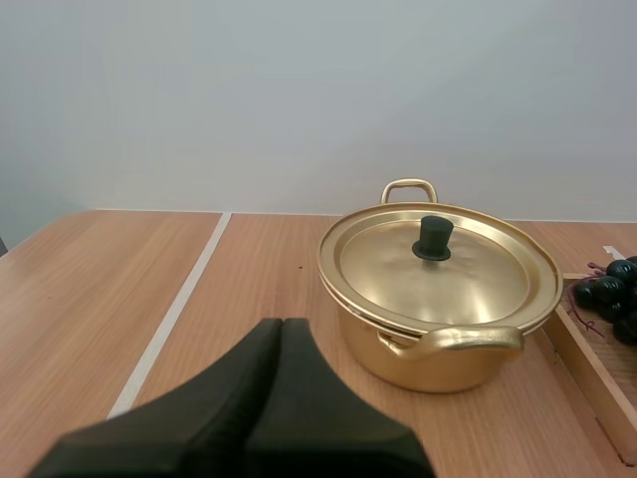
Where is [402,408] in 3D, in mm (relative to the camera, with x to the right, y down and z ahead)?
(51, 114, 256)

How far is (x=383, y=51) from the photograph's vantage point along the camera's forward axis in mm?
400

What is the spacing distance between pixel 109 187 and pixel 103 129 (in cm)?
7.6

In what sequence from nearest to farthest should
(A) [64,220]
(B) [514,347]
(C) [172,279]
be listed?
(B) [514,347] < (C) [172,279] < (A) [64,220]

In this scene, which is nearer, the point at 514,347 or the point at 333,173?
the point at 514,347

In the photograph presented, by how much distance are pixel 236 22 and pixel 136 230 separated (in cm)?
25.9

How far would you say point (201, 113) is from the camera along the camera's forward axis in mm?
439

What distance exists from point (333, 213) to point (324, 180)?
0.153 feet

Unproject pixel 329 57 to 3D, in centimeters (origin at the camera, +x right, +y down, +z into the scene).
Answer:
(0.5, -19.0, 40.5)

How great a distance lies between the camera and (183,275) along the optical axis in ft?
1.258

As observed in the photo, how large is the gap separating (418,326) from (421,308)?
0.076 feet

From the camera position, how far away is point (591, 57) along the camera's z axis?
1.293ft

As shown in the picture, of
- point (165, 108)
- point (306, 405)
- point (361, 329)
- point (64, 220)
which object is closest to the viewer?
point (306, 405)

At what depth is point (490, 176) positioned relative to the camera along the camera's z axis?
465mm

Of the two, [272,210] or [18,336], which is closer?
[18,336]

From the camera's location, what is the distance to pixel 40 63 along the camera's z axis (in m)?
0.416

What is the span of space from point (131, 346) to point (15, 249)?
23.5 centimetres

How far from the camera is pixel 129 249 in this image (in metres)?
0.424

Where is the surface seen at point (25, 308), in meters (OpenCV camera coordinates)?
(-0.264, 0.062, 0.337)

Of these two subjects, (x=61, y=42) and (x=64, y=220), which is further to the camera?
(x=64, y=220)

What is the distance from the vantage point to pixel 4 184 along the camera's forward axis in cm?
49.7

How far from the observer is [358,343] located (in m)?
0.267

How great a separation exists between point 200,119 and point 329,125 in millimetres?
149
